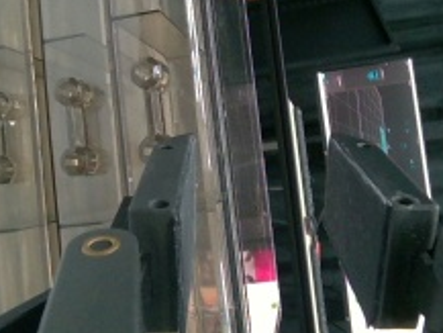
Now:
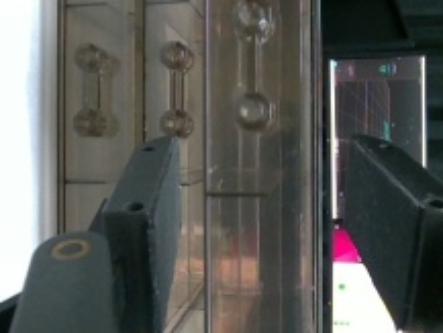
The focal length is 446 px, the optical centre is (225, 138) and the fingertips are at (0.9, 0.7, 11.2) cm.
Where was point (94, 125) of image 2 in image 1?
out of view
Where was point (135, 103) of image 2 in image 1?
[41, 144]
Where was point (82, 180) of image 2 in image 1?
out of view
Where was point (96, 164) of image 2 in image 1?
[7, 212]
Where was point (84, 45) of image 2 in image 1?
out of view
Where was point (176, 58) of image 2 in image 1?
[72, 93]
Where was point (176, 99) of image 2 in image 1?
[75, 135]
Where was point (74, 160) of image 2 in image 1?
out of view
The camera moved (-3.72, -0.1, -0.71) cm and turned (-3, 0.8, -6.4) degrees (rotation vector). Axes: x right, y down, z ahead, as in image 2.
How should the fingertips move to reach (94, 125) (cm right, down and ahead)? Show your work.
Match in image 1: out of view, so can't triangulate
Depth by eye ≈ 17.4 cm
Right of the camera = (x - centre x) * depth / focal length = (94 - 225) * 17.4 / 446 = -5.1 cm
Down from the camera = (y - centre y) * depth / focal length = (125 - 138) * 17.4 / 446 = -0.5 cm
Offset = (right, down, depth) - fingertips = (-5.1, -0.5, 17.4) - (0.9, 0.7, 11.2) = (-6.0, -1.2, 6.2) cm
Between the fingers? no
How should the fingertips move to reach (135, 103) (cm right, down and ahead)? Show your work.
Match in image 1: (41, 144)
Lens distortion: small
Corrected for the turn = (41, 144) rotated by (3, -0.8, 6.4) degrees = (35, 100)
Disparity in x = 35 - 135 = -100 px
Pixels from centre = 35 - 225 = -190 px
Depth = (focal length * move right - pixels from centre * move ahead) / disparity = (446 * (-3.72) - (-190) * (-0.71)) / (-100) = (-1659.12 - 134.9) / (-100) = -1794.02 / (-100) = 17.9 cm
Right of the camera = (x - centre x) * depth / focal length = (135 - 225) * 17.9 / 446 = -3.6 cm
Down from the camera = (y - centre y) * depth / focal length = (103 - 138) * 17.9 / 446 = -1.4 cm
Offset = (right, down, depth) - fingertips = (-3.6, -1.4, 17.9) - (0.9, 0.7, 11.2) = (-4.5, -2.1, 6.7) cm
Between the fingers? no
